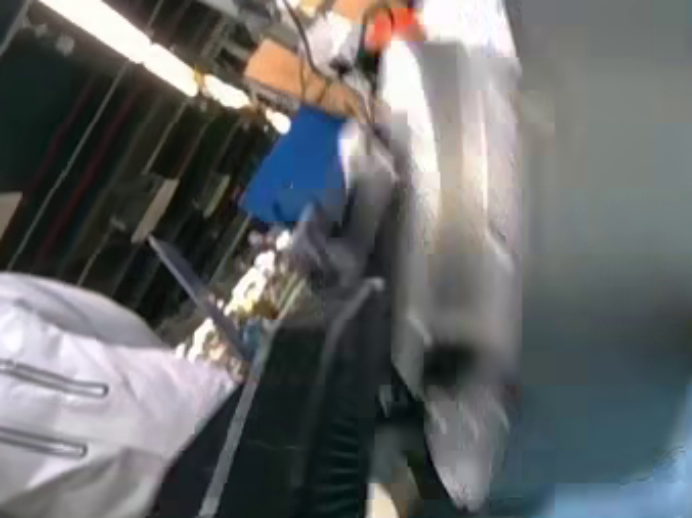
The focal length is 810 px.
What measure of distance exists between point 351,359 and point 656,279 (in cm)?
3.5

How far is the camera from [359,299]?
0.280 ft

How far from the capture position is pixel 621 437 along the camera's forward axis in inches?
3.89

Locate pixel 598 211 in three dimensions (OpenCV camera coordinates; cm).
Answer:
(2.8, -0.5, 8.6)

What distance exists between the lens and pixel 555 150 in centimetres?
8.6

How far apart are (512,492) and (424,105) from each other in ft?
0.175

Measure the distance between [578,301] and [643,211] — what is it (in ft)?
0.041

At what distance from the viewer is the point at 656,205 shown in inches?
3.39

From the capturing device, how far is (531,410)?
95mm

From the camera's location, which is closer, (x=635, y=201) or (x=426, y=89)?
(x=635, y=201)

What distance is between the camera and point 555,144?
8.6 cm

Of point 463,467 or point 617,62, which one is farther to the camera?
point 463,467

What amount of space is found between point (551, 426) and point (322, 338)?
0.034 meters

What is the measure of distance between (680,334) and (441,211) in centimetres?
3.3

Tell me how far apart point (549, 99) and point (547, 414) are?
0.037 m

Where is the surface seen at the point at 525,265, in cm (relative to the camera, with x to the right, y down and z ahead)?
(2.0, 0.1, 8.7)

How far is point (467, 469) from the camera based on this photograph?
0.364 feet

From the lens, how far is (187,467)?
71 mm

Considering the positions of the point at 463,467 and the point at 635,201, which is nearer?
the point at 635,201

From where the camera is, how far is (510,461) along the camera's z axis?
0.330 ft

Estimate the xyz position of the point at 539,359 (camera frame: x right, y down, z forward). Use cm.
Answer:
(2.2, 1.2, 9.1)
